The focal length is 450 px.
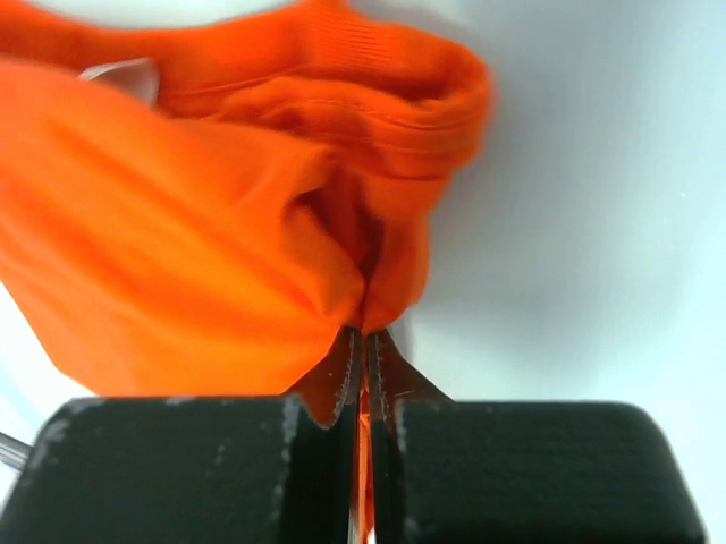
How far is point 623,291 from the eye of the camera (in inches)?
5.46

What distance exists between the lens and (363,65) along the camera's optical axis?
13.9 centimetres

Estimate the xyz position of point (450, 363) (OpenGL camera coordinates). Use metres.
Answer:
(0.035, -0.039, -0.187)

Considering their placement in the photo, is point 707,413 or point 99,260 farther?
point 99,260

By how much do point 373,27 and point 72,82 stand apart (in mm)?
117

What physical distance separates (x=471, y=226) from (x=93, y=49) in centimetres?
15.9

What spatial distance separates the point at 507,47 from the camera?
11.6 cm

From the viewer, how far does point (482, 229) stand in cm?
14.8

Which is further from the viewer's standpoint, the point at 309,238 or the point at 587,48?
the point at 309,238

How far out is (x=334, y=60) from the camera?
14.1 cm

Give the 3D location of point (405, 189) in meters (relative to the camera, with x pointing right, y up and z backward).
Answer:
(0.012, 0.028, -0.149)

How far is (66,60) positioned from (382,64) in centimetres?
13.1

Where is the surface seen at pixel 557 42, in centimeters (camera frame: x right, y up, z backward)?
(4.8, 5.9, -11.1)

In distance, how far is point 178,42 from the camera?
0.155 m

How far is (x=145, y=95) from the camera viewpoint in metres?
0.162

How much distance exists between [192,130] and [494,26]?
10.8 cm

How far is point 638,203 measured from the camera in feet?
0.404

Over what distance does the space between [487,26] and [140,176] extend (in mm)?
136

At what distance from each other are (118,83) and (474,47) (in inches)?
5.05

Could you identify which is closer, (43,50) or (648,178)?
(648,178)

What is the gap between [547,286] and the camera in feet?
0.488
